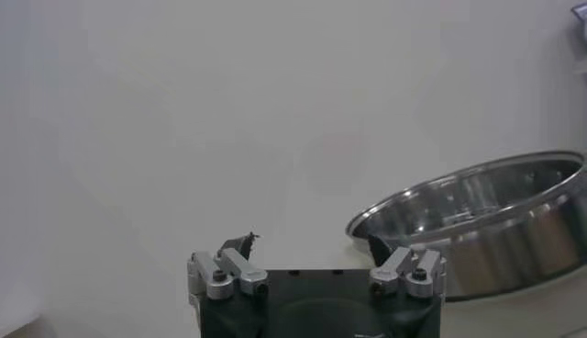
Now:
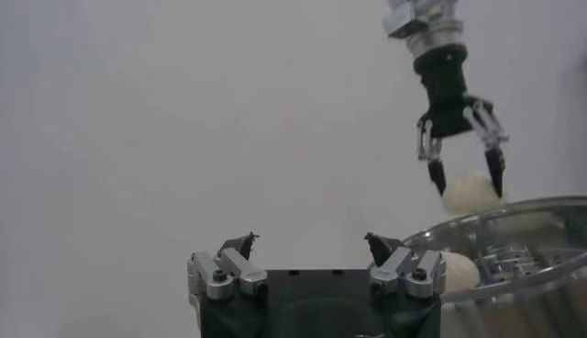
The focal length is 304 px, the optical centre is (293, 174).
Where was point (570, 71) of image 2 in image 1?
[551, 38]
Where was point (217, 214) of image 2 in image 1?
[204, 180]
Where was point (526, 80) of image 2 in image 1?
[509, 47]
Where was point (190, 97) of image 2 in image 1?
[172, 62]
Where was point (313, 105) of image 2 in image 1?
[298, 70]
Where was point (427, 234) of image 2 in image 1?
[407, 194]
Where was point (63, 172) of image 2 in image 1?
[44, 138]
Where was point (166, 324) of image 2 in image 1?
[156, 286]
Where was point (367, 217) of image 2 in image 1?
[351, 181]
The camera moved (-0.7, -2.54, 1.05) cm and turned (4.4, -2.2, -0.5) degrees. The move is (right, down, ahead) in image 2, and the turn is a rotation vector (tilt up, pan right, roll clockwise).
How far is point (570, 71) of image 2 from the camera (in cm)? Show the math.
Same point in image 1: (551, 38)
Lens distortion: small
With the camera's turn undone = (551, 38) rotated by (-4.4, 2.2, 0.5) degrees = (564, 63)
Disparity in y = 63 - 71 = -8 px, too small to triangulate
Depth by eye ≈ 86.8 cm
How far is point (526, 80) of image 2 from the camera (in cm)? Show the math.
Same point in image 1: (509, 47)
Lens distortion: small
With the camera's turn undone = (509, 47) rotated by (-4.4, 2.2, 0.5) degrees = (521, 72)
Disparity in y = 72 - 80 = -8 px, too small to triangulate
Depth by eye ≈ 84.4 cm
